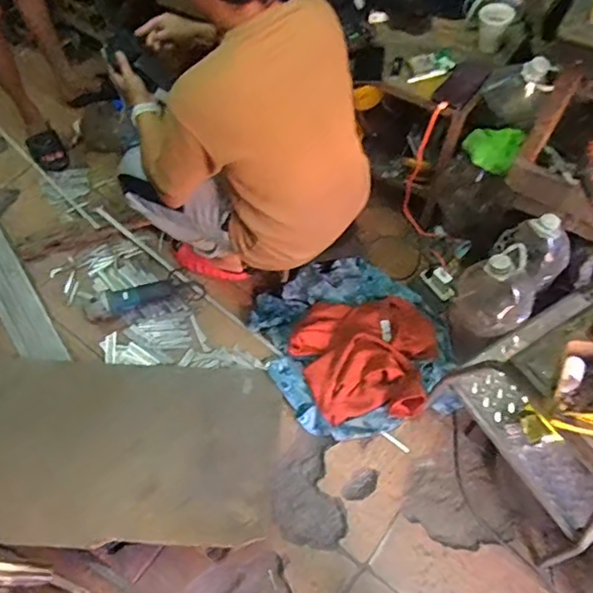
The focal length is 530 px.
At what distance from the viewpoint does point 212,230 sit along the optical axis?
121.1 cm

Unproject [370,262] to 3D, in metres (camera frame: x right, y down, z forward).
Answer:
(0.203, -0.093, 1.469)

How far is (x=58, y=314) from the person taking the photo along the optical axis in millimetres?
1470

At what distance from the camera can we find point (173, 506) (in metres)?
1.103

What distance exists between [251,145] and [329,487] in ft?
2.610

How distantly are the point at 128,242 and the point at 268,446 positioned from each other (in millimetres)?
729

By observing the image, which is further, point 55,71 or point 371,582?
point 55,71

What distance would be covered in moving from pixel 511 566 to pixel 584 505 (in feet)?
0.841

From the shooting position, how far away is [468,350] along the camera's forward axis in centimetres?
131.7

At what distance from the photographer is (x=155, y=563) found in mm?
1165

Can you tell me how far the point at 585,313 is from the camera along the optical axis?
92.3 centimetres

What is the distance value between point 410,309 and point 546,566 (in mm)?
642

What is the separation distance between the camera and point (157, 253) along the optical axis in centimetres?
154.9

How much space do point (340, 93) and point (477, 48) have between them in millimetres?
466

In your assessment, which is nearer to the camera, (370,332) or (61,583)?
(61,583)

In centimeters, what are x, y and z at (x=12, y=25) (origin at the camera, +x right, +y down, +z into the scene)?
(-84.7, -80.8, 158.7)

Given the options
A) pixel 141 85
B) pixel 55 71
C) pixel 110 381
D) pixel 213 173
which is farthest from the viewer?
pixel 55 71

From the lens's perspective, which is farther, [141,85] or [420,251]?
[420,251]

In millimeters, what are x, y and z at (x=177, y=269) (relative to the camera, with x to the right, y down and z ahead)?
(-341, -77, 1523)

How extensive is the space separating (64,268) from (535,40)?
4.506 feet

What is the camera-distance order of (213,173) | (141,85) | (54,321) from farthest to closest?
1. (54,321)
2. (141,85)
3. (213,173)

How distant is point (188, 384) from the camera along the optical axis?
50.41 inches

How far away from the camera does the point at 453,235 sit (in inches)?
58.45
